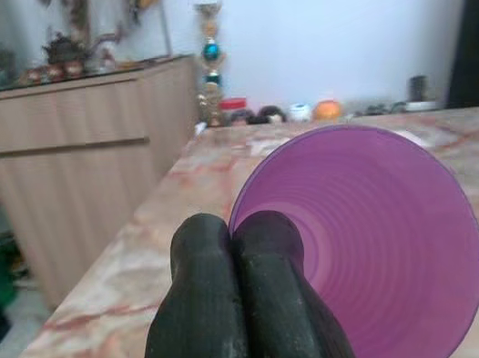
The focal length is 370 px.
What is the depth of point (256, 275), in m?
0.07
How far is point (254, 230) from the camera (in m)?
0.10
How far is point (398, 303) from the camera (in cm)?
12.4
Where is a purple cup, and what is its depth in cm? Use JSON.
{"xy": [366, 255], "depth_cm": 14.2}
